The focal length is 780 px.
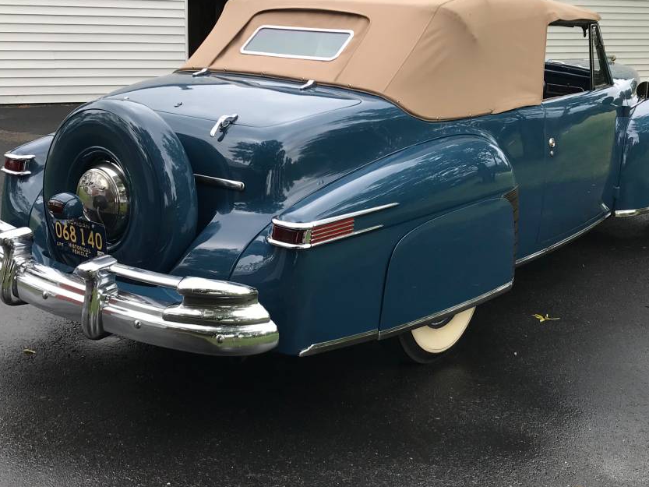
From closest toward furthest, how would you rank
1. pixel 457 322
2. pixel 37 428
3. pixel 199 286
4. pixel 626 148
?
pixel 199 286 → pixel 37 428 → pixel 457 322 → pixel 626 148

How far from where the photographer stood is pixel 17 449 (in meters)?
3.02

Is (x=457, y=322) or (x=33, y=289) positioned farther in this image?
(x=457, y=322)

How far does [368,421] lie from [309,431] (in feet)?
0.84

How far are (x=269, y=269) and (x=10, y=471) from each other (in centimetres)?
117

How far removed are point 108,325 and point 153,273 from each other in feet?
0.81

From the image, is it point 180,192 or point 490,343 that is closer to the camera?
point 180,192

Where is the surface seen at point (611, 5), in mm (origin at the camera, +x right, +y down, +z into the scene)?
(5540, -4590, 14647)

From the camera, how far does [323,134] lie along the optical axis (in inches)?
124

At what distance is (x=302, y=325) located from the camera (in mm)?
2864

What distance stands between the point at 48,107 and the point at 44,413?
8.56 m

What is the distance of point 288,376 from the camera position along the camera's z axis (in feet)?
11.9

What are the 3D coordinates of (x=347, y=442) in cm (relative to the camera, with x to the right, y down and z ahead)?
(9, 78, 312)

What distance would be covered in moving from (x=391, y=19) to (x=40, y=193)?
1.85 meters

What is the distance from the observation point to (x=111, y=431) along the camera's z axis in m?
3.14

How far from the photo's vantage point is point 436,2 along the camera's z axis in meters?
3.76

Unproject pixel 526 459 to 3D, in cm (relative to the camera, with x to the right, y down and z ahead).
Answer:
(79, 84, 304)

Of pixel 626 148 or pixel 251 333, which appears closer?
pixel 251 333

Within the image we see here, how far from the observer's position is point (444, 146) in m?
3.40

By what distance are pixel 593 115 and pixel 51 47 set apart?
860 centimetres

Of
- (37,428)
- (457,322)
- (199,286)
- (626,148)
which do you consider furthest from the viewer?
(626,148)

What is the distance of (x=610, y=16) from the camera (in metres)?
14.7

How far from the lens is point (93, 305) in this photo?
2872 millimetres
